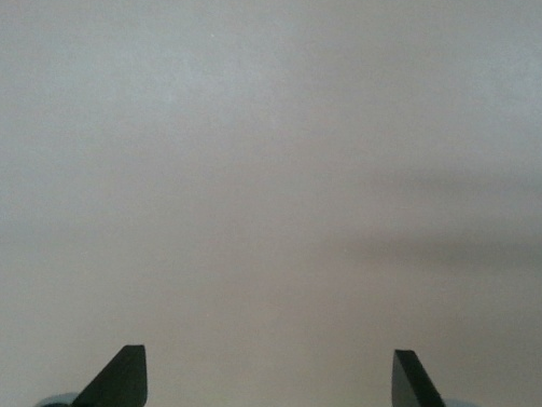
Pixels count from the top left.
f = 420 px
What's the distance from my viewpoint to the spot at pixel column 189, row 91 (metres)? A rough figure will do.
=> Roughly 0.59 m
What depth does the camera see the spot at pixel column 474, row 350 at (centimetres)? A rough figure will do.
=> Roughly 62 cm
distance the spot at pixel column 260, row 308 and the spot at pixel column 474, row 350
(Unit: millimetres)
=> Roughly 339 mm
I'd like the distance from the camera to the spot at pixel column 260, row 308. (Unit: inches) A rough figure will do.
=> Roughly 25 in
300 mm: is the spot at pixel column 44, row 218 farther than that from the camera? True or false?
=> True
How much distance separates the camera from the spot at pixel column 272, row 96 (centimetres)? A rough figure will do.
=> Roughly 58 cm
